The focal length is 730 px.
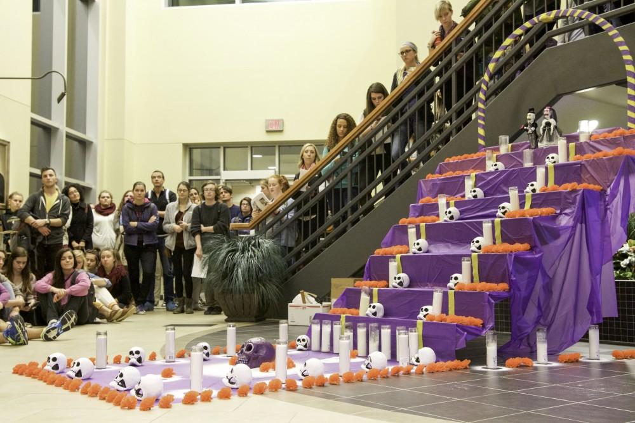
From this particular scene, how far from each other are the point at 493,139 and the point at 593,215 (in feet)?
6.81

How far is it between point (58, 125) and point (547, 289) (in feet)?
29.1

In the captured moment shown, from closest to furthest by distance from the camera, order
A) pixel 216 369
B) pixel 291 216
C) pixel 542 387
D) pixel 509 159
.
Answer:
pixel 542 387, pixel 216 369, pixel 509 159, pixel 291 216

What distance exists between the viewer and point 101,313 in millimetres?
7699

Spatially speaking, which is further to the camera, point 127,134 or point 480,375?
point 127,134

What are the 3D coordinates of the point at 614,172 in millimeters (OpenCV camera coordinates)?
(2152, -281, 5266)

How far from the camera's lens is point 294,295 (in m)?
7.78

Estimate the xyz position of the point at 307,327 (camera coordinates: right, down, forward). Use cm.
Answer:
(-10, 111, 696)

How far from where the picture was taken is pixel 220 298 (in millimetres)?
7645

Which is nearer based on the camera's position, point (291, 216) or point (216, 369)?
point (216, 369)

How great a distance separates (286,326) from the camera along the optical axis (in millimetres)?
4840

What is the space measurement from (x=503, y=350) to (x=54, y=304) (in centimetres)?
420

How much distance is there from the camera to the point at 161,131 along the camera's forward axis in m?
13.2

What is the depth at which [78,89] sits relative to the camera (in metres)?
12.5

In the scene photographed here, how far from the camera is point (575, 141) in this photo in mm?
6227

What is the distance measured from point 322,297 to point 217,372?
3.45 meters

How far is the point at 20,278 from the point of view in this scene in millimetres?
6879

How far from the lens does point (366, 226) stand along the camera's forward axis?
7238 mm

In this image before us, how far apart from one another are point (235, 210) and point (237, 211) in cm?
4

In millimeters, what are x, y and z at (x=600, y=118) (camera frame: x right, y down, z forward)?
(3392, -1112, 8711)

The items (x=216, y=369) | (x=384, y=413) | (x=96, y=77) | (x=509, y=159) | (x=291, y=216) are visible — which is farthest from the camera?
(x=96, y=77)

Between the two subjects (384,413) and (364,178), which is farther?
(364,178)

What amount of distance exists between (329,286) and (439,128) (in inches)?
77.4
